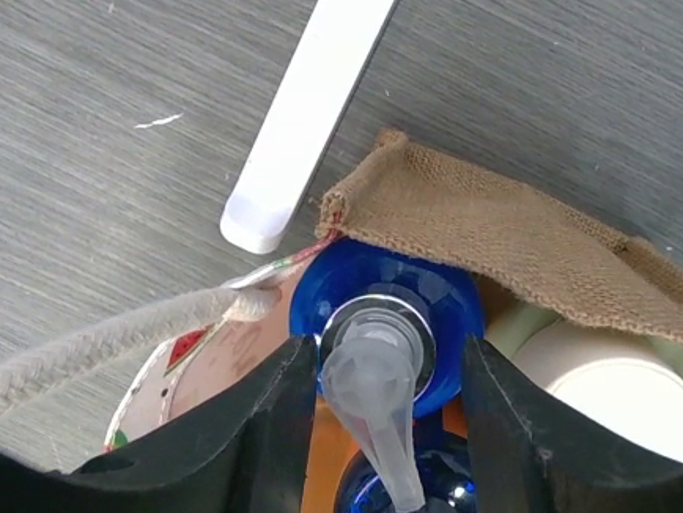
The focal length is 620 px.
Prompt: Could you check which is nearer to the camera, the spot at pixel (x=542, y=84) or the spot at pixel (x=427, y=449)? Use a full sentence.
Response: When the spot at pixel (x=542, y=84) and the spot at pixel (x=427, y=449) are compared by distance to the camera, the closer is the spot at pixel (x=427, y=449).

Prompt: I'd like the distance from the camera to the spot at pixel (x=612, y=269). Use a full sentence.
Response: The z-distance from the camera to the spot at pixel (x=612, y=269) is 0.181 m.

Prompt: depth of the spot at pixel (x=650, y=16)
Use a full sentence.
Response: Along the camera's viewing axis, the spot at pixel (x=650, y=16) is 0.266 m out.

